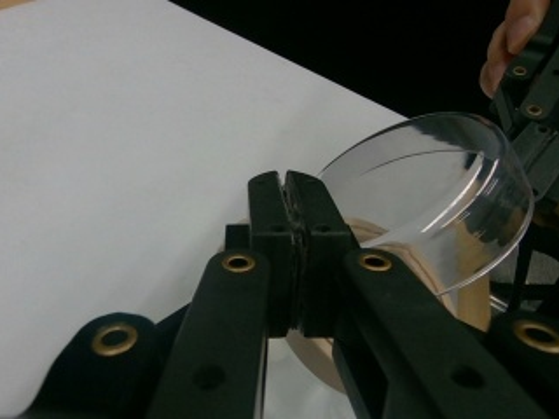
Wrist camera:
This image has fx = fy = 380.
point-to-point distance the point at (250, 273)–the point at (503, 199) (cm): 8
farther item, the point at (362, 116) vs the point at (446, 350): point at (362, 116)
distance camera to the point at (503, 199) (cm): 11
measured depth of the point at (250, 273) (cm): 7
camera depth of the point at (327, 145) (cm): 40
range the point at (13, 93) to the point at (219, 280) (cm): 32
